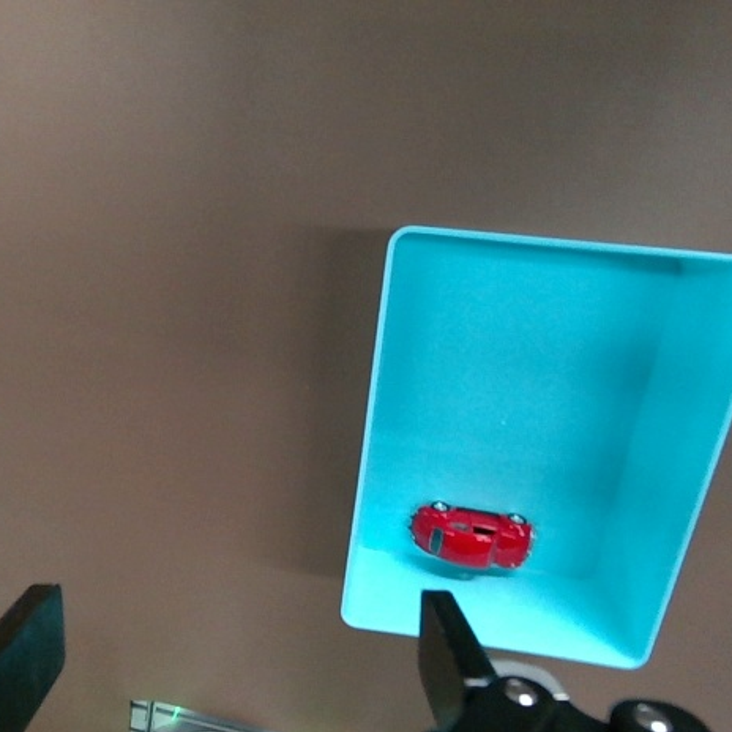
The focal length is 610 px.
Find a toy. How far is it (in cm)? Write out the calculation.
Location: (466, 537)
Opposite edges: (410, 526), (530, 546)
Size in the image = sqrt((530 - 410)^2 + (546 - 526)^2) = 122 px
Physical size ≈ 10.0 cm
Depth = focal length * physical size / size in the image = 610 * 10.0 / 122 = 50.0 cm
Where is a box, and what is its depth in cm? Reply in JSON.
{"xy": [557, 382], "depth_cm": 48.8}
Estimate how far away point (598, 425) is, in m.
0.495
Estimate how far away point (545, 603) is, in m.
0.500
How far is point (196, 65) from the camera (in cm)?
44.8
